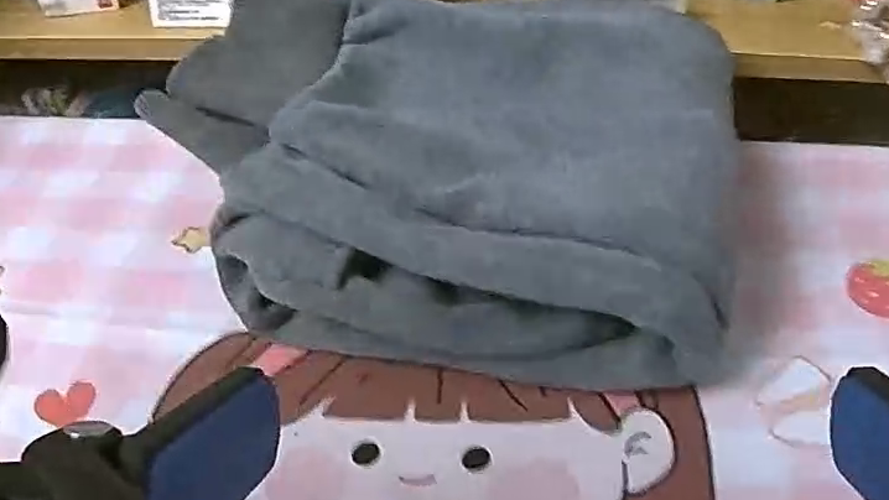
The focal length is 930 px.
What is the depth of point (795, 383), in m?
0.329
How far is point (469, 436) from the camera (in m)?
0.305
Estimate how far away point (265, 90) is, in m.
0.343
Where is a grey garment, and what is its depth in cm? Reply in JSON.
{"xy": [495, 187], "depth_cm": 32.3}
